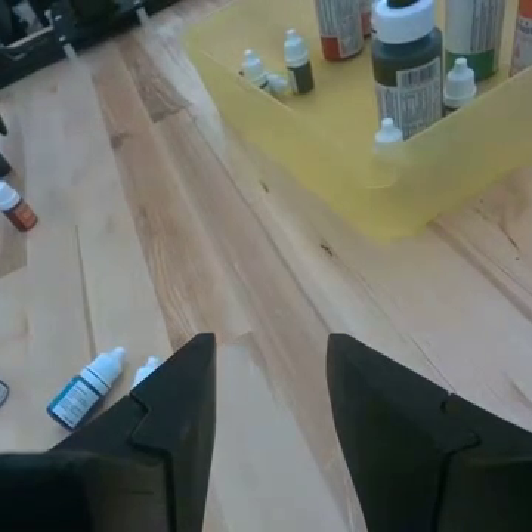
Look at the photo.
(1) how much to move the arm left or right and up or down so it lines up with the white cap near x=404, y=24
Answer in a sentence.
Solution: Slide 7.7 centimeters right and 8.6 centimeters up.
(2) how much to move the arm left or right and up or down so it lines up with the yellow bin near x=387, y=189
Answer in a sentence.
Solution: Slide 6.6 centimeters right and 1.0 centimeters up.
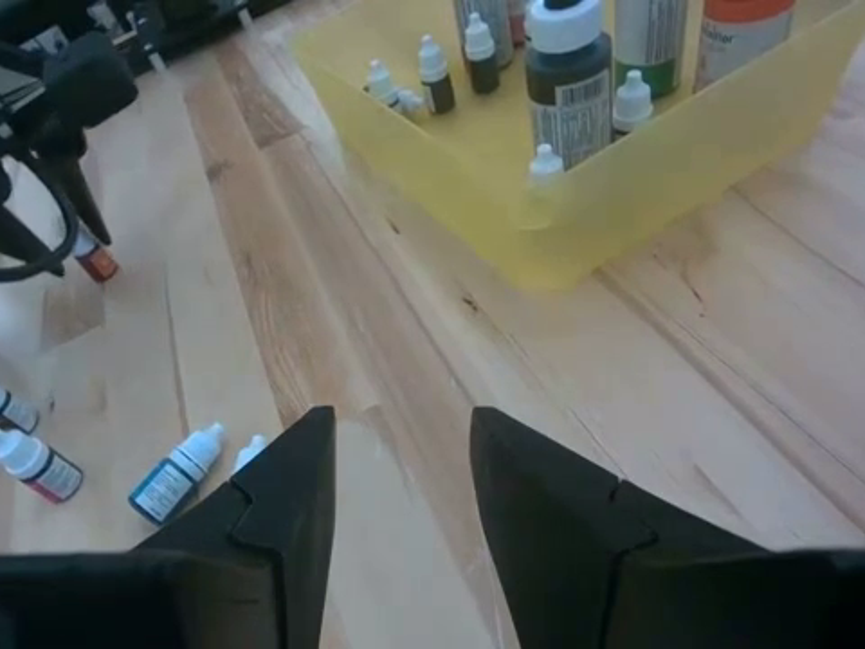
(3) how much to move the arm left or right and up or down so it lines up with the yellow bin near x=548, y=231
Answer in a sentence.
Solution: Slide 6.8 centimeters right and 1.0 centimeters up.
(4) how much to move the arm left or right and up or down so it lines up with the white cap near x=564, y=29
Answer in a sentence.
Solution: Slide 7.7 centimeters right and 8.6 centimeters up.
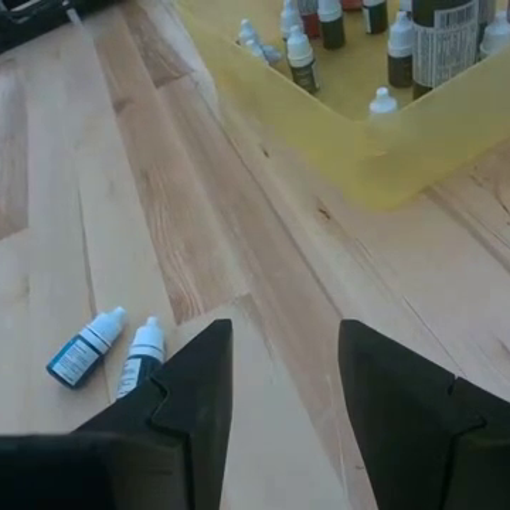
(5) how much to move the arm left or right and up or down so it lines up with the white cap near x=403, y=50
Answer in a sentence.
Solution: Slide 9.2 centimeters right and 7.7 centimeters up.
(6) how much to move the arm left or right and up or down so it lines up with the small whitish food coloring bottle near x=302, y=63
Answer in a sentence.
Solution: Slide 3.1 centimeters right and 7.0 centimeters up.
